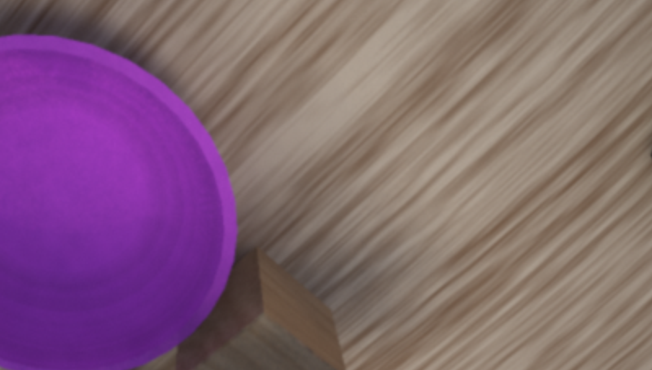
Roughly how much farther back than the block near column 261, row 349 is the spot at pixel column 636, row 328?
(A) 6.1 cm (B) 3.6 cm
A
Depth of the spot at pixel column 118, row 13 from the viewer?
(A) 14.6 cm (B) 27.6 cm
A
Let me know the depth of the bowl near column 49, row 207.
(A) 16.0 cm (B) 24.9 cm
A
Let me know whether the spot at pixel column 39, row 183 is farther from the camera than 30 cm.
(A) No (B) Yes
A
